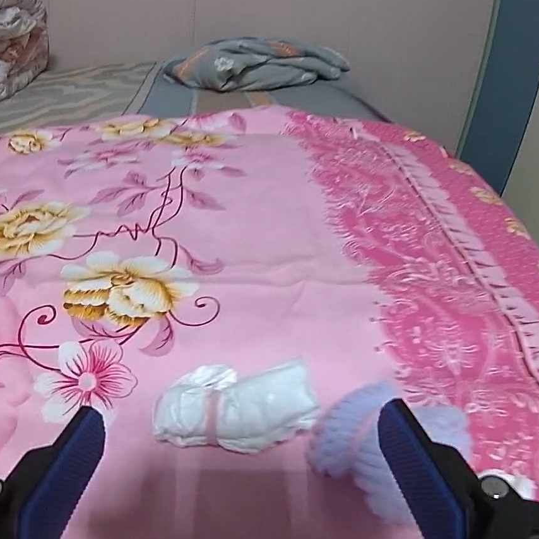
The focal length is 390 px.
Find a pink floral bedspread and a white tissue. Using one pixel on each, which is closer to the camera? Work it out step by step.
Pink floral bedspread: at (56, 272), depth ≈ 27.8 cm
White tissue: at (210, 406), depth ≈ 18.6 cm
Compare the depths: 18.6 < 27.8
Closer to the camera: white tissue
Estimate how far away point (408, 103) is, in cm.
137.4
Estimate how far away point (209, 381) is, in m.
0.204
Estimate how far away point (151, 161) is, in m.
0.428
